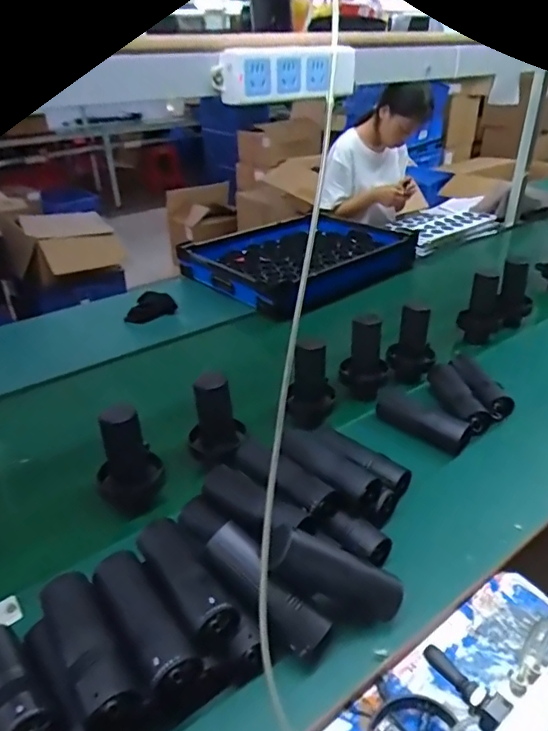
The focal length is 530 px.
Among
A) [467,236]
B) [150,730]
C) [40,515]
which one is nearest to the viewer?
[150,730]

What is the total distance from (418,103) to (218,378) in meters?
1.695

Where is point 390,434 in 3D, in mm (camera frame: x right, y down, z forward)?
(213, 127, 964)

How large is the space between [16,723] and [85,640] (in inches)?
3.19

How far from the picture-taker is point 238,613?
57.1cm

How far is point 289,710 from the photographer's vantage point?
0.552 meters

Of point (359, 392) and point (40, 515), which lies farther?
point (359, 392)

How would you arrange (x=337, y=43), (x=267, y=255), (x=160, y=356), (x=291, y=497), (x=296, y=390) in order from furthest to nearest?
(x=267, y=255) > (x=160, y=356) > (x=296, y=390) > (x=291, y=497) > (x=337, y=43)

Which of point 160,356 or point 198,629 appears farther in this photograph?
point 160,356

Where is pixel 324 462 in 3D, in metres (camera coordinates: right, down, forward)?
(0.070, 0.133, 0.725)

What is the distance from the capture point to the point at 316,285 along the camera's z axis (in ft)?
4.961

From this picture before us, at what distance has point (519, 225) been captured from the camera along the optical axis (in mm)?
2179

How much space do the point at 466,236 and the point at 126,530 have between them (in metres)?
1.616

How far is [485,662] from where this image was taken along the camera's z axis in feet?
2.015

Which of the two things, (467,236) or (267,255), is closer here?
(267,255)

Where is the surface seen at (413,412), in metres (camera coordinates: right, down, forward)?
(0.247, 0.083, 0.932)

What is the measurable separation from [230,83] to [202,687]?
0.637 m

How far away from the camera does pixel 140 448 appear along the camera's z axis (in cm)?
82.9

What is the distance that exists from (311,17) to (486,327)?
78.2 cm

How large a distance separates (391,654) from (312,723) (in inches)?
4.68

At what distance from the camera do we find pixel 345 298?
1617 mm

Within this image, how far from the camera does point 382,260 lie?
1671 millimetres

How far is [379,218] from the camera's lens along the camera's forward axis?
210.8 centimetres
